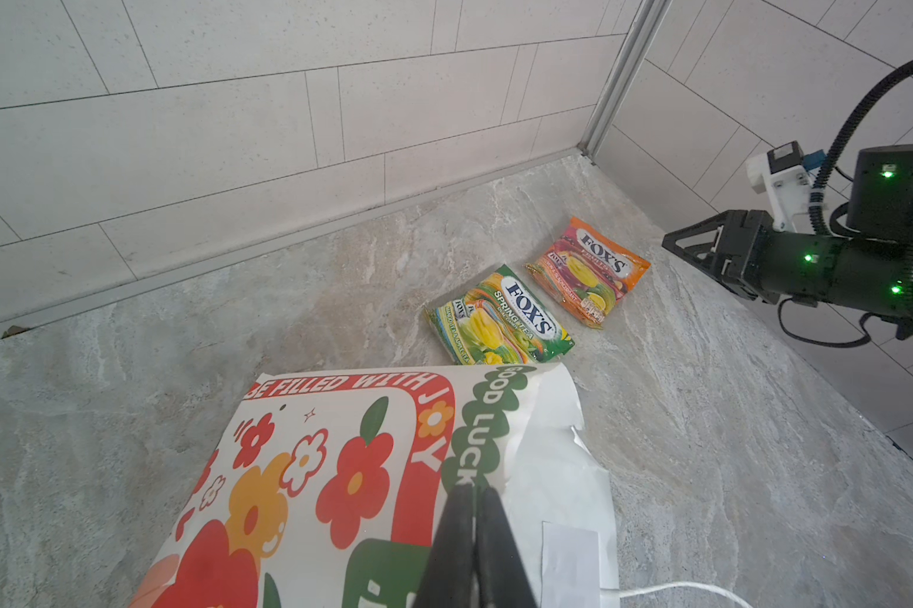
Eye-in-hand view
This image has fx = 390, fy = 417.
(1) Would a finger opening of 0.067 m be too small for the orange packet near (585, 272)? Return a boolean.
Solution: true
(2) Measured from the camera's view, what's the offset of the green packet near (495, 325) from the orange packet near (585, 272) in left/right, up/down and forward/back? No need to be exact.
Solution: left by 0.13 m, down by 0.06 m and back by 0.08 m
